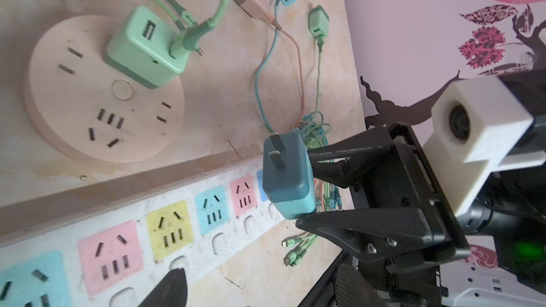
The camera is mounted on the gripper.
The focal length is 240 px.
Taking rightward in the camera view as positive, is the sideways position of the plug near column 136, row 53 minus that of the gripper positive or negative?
Negative
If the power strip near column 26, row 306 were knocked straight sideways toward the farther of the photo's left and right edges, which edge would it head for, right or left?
Right
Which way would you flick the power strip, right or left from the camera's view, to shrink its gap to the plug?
Right
